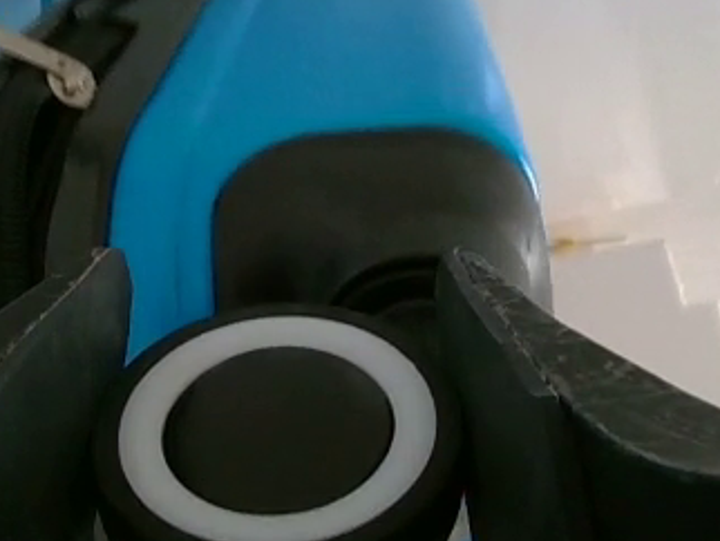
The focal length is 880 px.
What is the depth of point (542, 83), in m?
0.747
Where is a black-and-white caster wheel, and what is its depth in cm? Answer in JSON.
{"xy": [276, 439], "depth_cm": 11.3}
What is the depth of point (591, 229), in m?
1.017
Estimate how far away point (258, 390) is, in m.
0.120
